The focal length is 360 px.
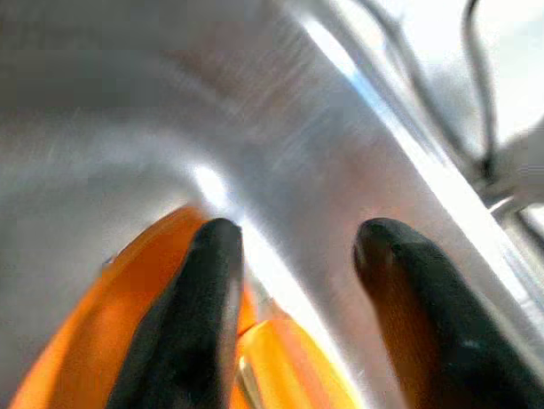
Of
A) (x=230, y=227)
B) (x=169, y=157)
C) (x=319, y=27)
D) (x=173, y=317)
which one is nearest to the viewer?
(x=173, y=317)

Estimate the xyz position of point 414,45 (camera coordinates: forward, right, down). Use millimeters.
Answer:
(314, 127, -141)

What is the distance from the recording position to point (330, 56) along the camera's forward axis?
0.26 m

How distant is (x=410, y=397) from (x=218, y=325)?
0.04 m

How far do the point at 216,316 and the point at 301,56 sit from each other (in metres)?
0.24

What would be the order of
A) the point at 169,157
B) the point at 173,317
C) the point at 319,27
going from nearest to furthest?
1. the point at 173,317
2. the point at 319,27
3. the point at 169,157

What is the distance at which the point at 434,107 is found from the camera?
31.0 centimetres

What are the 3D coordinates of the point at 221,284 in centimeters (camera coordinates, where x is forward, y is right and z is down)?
(6.8, -1.0, 1.5)

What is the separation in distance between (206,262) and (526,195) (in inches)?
9.61

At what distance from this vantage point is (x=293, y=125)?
28.7cm

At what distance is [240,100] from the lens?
28.6 cm

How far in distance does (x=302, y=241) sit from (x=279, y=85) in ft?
0.43

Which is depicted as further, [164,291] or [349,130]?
[349,130]

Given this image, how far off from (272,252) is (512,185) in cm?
18.7

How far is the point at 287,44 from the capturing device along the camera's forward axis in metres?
0.26

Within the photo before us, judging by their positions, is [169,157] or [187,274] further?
[169,157]

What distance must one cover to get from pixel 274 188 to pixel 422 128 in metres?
0.13

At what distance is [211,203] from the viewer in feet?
1.01

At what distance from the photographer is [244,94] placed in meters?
0.28

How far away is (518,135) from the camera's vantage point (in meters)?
0.30

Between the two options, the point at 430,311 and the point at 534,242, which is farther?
the point at 534,242

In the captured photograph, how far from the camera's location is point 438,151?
27.5 centimetres

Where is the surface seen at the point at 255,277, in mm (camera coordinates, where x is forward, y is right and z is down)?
(303, -15, 62)
